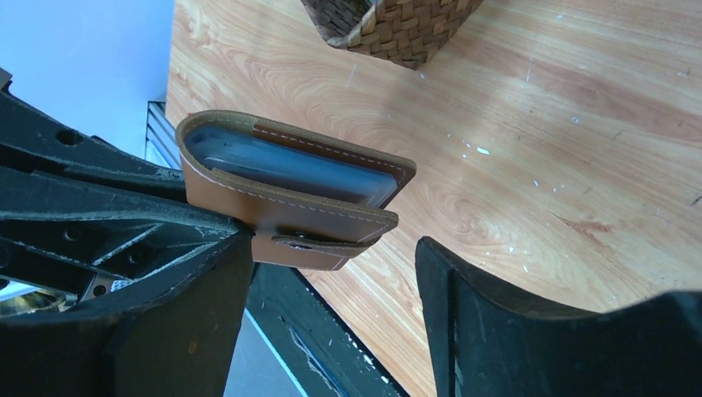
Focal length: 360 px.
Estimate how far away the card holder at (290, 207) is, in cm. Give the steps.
Real size ≈ 7.7 cm
Edge pixels: (182, 166), (395, 228)
Size in the image = √((395 − 182)² + (228 − 166)²) = 222 px
Depth = focal length × real size ÷ size in the image = 360 × 7.7 ÷ 222 = 12.5 cm
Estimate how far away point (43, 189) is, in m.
0.134
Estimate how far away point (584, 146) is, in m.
0.191
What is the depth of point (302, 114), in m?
0.352
